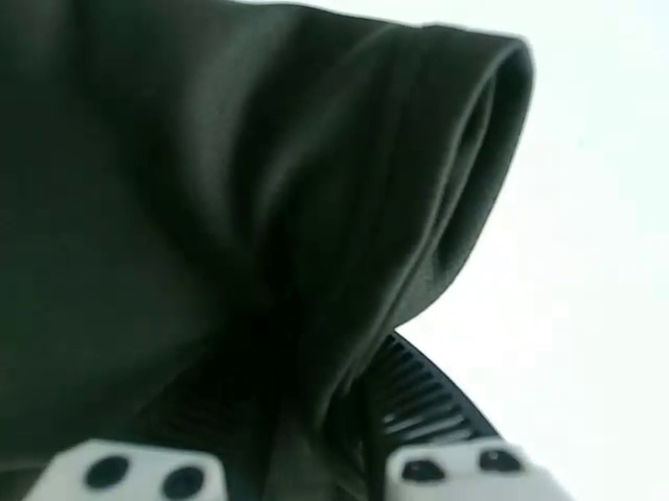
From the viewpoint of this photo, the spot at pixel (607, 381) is 193 millimetres away.
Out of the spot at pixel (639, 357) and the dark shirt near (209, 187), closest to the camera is the dark shirt near (209, 187).
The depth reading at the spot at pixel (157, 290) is 123 millimetres.
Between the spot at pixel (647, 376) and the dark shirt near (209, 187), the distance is 196 millimetres.
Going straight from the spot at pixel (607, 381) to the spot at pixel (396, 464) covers 155 millimetres.
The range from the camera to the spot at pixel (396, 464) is 75 millimetres.
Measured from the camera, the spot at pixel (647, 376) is 202 millimetres away.
